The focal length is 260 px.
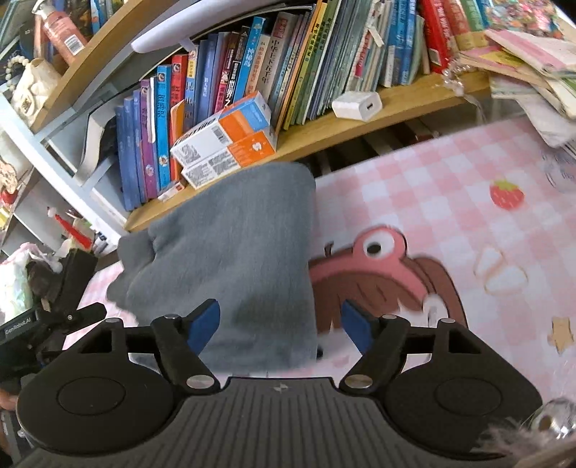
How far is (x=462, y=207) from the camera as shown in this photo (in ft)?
0.657

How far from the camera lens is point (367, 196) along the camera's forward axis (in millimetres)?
271

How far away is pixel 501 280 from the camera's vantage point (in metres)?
0.145

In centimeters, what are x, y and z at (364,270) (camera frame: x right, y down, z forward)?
(7.3, 2.6, 21.8)

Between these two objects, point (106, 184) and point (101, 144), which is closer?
point (101, 144)

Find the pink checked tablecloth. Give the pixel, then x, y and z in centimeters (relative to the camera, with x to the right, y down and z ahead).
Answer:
(449, 201), at (16.0, -3.4, 21.2)

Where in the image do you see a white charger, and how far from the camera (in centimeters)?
(356,105), 28.2 centimeters

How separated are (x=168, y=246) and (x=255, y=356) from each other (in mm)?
137

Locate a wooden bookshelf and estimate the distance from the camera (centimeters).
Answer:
(359,126), 29.8 centimeters

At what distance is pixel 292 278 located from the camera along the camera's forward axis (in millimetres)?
175

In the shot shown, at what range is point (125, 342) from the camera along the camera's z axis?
0.068 metres

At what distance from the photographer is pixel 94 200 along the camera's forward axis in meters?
0.400

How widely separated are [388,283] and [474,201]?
0.115 meters

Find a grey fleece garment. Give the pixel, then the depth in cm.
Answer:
(237, 259), 20.3 cm

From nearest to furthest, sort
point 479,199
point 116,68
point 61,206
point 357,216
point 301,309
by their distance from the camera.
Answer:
1. point 301,309
2. point 479,199
3. point 357,216
4. point 116,68
5. point 61,206

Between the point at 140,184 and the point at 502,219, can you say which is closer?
the point at 502,219

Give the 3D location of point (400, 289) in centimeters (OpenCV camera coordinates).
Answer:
(9.4, 3.9, 19.0)

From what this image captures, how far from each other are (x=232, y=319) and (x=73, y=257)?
60.8 cm

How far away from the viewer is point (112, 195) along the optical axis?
1.593ft

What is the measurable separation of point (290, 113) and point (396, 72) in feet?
0.557

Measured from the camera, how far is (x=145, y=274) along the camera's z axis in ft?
0.744
